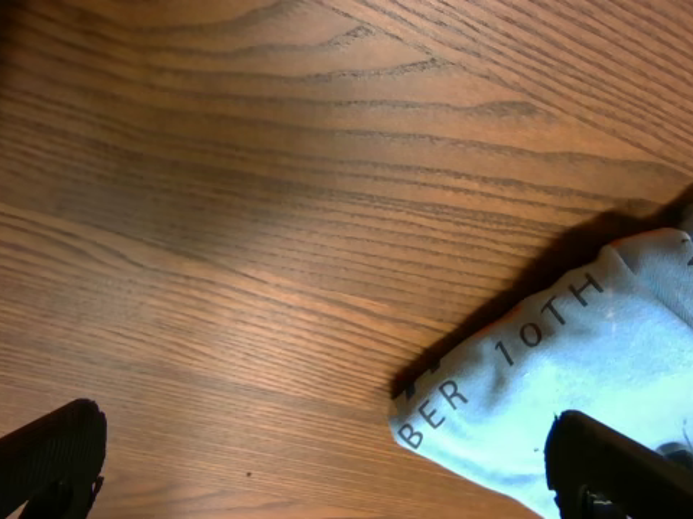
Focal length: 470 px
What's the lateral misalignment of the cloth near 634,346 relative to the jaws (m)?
0.150 metres right
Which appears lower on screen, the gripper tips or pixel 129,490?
pixel 129,490
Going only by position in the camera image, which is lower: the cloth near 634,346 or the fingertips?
the fingertips
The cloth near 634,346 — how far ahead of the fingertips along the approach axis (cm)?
11.6 centimetres
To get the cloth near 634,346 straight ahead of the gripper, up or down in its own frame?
down
